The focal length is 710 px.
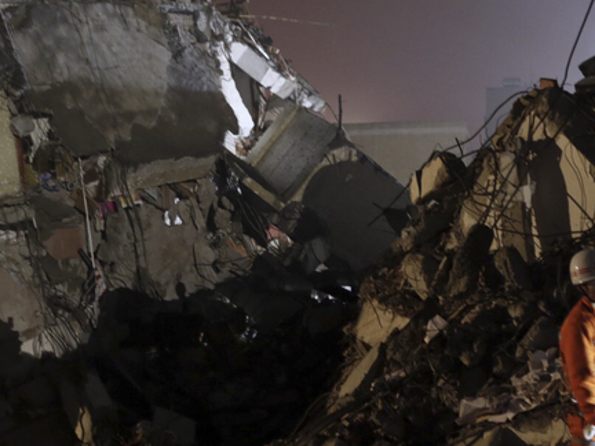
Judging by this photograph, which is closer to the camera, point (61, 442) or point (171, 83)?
point (61, 442)

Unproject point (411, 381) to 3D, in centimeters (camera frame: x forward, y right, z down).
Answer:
(674, 111, 155)

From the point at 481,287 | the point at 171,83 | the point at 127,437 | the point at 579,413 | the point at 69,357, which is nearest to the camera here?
the point at 579,413

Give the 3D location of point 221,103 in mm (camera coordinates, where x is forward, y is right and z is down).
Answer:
(13134, -1369, -2118)

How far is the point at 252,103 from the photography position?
13885mm

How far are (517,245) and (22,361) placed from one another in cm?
685

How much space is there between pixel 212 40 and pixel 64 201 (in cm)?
449

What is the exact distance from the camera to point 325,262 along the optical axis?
12.8 m

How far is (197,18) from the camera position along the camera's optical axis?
13174mm

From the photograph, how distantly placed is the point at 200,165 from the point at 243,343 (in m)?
3.38

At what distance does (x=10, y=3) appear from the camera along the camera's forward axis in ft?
35.3

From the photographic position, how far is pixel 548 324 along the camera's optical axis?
6169 mm

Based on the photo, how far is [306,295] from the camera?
11439 millimetres

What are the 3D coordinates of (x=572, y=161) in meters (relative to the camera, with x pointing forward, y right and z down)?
(6.85, 2.66, -0.58)

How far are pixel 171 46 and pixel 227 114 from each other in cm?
150

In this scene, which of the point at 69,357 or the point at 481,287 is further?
the point at 69,357

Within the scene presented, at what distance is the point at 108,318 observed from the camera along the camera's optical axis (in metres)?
10.6

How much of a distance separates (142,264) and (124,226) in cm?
66

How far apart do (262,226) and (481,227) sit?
574cm

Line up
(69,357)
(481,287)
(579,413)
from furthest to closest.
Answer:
(69,357), (481,287), (579,413)

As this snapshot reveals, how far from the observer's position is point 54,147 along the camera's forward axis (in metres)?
10.8

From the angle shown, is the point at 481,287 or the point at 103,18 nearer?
the point at 481,287

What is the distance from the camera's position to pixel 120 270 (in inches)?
434
